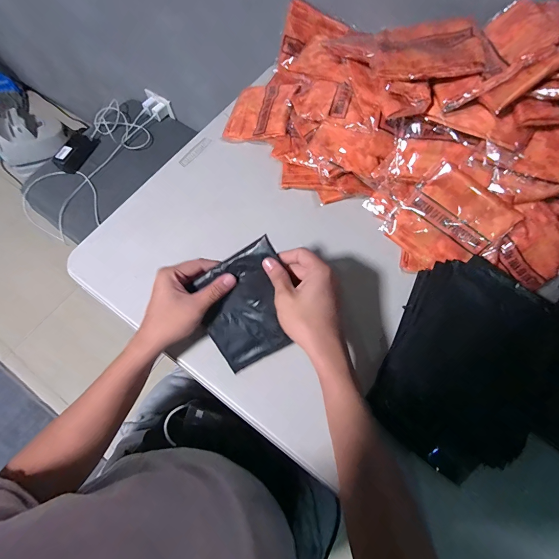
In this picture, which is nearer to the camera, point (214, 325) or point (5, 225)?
point (214, 325)

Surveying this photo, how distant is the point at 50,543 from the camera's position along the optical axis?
0.720ft

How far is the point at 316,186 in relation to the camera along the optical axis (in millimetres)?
510

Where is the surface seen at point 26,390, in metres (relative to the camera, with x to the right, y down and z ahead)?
(-0.950, 0.417, 1.151)

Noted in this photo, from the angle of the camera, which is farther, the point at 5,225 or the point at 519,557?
the point at 5,225

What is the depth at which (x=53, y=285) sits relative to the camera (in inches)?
70.21

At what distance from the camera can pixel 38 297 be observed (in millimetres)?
1745

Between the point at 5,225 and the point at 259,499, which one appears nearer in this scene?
the point at 259,499

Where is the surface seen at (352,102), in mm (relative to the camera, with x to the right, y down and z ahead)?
(111, -268, 466)

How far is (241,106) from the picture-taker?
22.92 inches

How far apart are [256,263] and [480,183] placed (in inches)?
12.38

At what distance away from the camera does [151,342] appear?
14.63 inches

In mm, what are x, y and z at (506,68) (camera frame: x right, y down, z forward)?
(255, -238, 346)

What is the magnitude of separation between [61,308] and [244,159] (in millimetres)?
1125

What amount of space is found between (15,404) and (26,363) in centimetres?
14.8

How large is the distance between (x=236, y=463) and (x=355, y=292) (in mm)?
313

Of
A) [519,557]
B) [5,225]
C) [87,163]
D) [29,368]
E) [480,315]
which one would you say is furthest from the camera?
[5,225]

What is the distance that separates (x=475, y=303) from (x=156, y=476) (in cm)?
41.8

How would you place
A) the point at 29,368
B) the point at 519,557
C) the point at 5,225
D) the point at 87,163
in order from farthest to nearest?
the point at 5,225, the point at 29,368, the point at 87,163, the point at 519,557

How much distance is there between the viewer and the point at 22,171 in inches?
49.22

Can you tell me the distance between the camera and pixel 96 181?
103.7 cm

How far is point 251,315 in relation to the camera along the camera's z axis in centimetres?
39.0

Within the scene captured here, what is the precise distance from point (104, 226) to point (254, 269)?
0.948 ft
